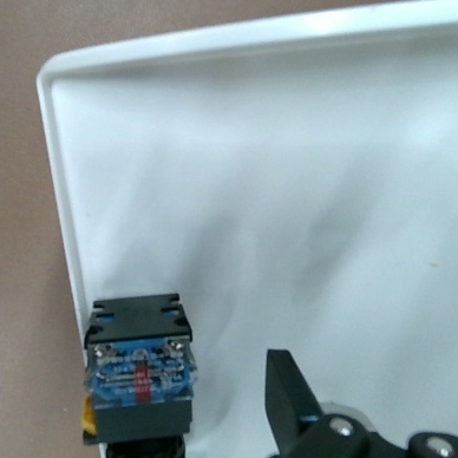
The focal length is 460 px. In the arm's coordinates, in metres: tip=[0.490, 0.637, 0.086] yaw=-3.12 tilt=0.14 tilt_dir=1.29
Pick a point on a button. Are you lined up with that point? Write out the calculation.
Button: at (138, 365)
Where the gripper would land: (135, 360)
Offset right in the picture ≈ 0.002 m
Offset up in the picture ≈ 0.006 m
Picture right, in the arm's axes = (cos(yaw), sin(yaw)) = (cos(-3.12), sin(-3.12)) = (-1.000, -0.022)
Picture up, in the arm's axes = (-sin(yaw), cos(yaw)) = (0.022, -1.000)
Move = offset right * picture right + offset up * picture up = 0.002 * (-1.000, -0.022) + 0.006 * (0.022, -1.000) = (-0.002, -0.006) m
New position = tip + move = (0.490, 0.637) + (-0.002, -0.006) = (0.488, 0.631) m
Distance to move = sqrt((-0.002)^2 + (-0.006)^2) = 0.006 m
Lined up (within 0.02 m)? 0.006 < 0.02, so yes
